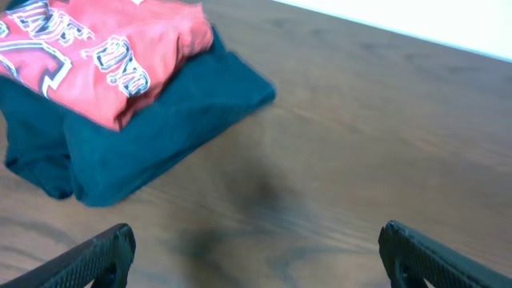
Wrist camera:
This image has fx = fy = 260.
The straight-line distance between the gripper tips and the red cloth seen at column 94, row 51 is 270 millimeters.
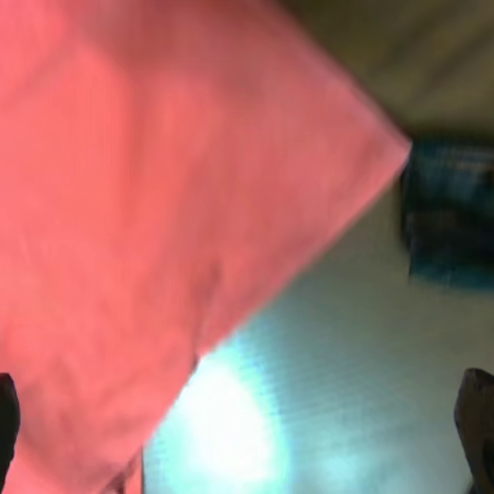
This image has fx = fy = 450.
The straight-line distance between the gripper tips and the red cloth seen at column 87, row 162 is 169 millimeters.
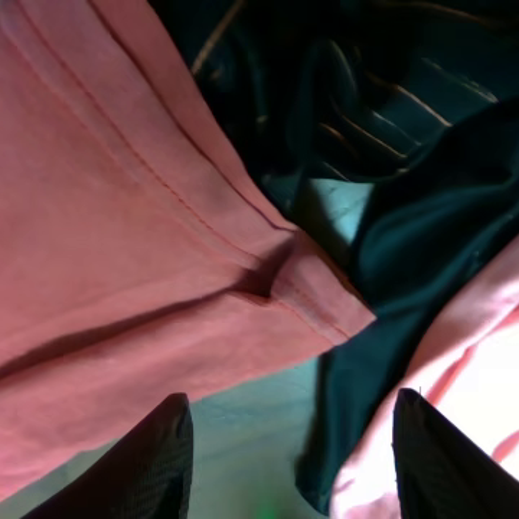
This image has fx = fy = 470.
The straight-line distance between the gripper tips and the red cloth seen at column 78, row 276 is 96 millimeters.
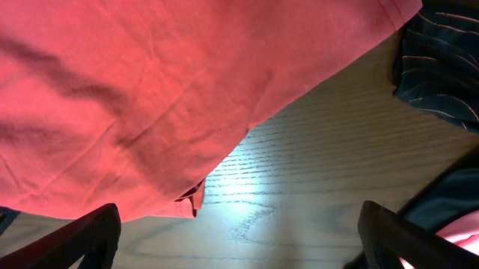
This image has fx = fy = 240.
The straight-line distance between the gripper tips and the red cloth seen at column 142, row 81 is 164 millimeters.
